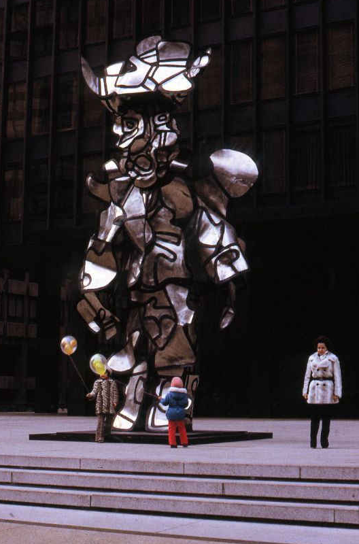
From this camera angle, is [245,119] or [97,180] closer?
[97,180]

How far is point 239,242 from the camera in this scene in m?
16.2

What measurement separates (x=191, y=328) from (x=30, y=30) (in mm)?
22824

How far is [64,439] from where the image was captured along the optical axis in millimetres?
16032

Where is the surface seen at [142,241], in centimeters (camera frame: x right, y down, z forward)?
(-69, -56, 1586)

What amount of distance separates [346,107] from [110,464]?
66.4ft

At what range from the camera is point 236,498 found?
9530 millimetres

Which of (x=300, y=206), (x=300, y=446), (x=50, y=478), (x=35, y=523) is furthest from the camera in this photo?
(x=300, y=206)

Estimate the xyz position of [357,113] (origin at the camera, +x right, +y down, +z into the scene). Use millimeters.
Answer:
(5869, -5221, 28099)

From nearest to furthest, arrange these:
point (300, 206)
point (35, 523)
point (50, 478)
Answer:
point (35, 523), point (50, 478), point (300, 206)

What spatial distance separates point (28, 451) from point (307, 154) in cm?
1848

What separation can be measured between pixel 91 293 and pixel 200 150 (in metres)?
15.3

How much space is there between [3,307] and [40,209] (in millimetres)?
34496

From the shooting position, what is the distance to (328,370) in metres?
14.1

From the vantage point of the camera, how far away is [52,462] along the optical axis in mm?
11561

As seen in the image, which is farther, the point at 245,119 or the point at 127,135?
the point at 245,119

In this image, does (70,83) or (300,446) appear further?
(70,83)

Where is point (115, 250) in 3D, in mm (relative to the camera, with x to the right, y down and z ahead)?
(-1197, -403, 16116)

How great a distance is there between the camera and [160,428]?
15.8 metres

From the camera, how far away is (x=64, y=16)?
3435cm

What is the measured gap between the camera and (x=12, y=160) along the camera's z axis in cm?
3449

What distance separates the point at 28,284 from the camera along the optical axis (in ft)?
230

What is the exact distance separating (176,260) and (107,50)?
19.3 metres
